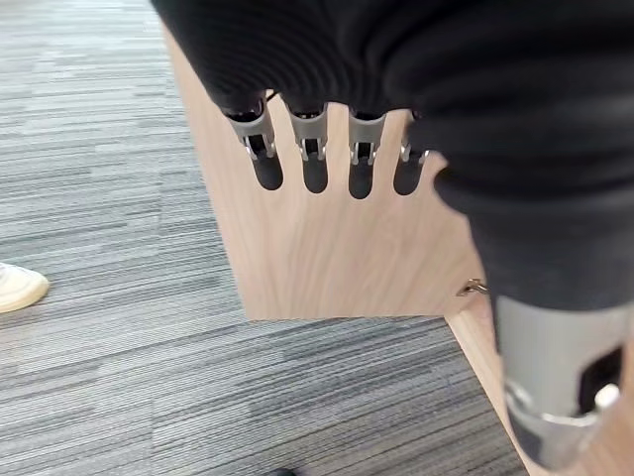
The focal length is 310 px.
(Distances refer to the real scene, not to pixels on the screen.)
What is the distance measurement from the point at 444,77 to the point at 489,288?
0.047 metres

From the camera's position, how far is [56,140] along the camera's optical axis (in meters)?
0.809

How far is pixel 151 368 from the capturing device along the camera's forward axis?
0.501 metres

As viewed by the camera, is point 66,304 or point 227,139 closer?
point 227,139

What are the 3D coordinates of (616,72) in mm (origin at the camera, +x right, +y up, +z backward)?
(39, 24, -40)

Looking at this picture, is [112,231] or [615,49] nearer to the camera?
[615,49]

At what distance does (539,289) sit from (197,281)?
616 millimetres

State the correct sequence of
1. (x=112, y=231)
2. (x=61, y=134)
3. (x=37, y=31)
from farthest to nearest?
1. (x=37, y=31)
2. (x=61, y=134)
3. (x=112, y=231)

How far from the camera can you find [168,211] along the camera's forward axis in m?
0.702

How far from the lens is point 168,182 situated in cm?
75.3

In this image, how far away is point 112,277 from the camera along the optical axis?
1.950 ft

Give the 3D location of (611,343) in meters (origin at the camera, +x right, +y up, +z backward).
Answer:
(0.062, -0.019, -0.066)

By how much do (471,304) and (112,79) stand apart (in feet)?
4.014

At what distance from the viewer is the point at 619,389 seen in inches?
3.12

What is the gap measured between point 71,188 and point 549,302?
924 mm

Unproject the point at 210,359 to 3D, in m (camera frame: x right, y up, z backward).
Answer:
(-0.188, -0.172, -0.516)

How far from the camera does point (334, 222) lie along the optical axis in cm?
34.3

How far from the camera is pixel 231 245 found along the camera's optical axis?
13.88 inches

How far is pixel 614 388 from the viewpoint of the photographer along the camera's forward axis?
3.02 inches

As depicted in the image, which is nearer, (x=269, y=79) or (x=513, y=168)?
(x=513, y=168)

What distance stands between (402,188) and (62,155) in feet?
3.121

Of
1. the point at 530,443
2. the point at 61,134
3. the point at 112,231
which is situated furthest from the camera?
the point at 61,134
